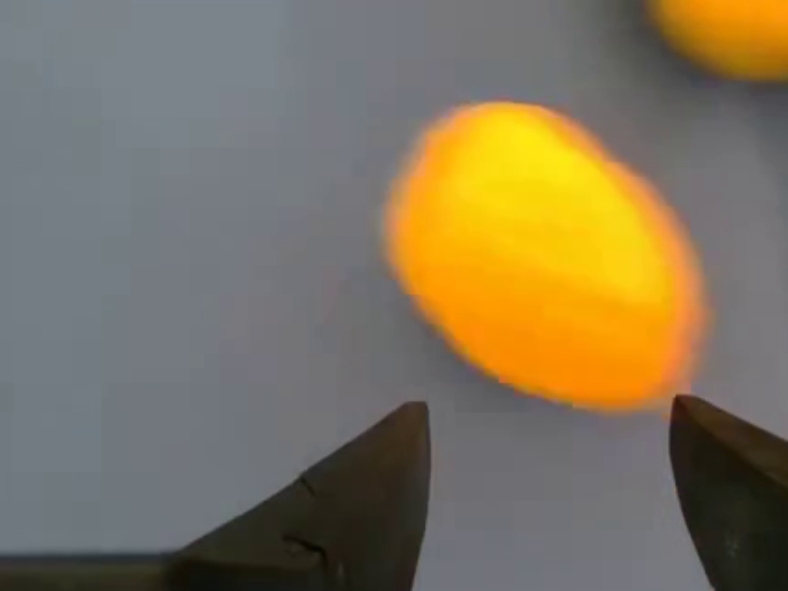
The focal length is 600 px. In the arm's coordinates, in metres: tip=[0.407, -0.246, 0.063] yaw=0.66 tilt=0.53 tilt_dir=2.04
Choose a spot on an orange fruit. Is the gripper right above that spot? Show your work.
Orange fruit: at (544, 256)
Where the gripper would land: (501, 430)
Error right in the image: about 0.003 m
Error up in the image: about 0.035 m
Image right, in the arm's axes = (cos(yaw), sin(yaw)) = (cos(0.66), sin(0.66)) = (0.790, 0.613)
Image up, in the arm's axes = (-sin(yaw), cos(yaw)) = (-0.613, 0.790)
Move = error right * image right + error up * image up = 0.003 * (0.790, 0.613) + 0.035 * (-0.613, 0.790) = (-0.019, 0.029) m
Goal = tip + move = (0.407, -0.246) + (-0.019, 0.029) = (0.388, -0.217) m
Distance to move = sqrt((-0.019)^2 + 0.029^2) = 0.035 m
Lined up (within 0.02 m)? 0.035 >= 0.02, so no
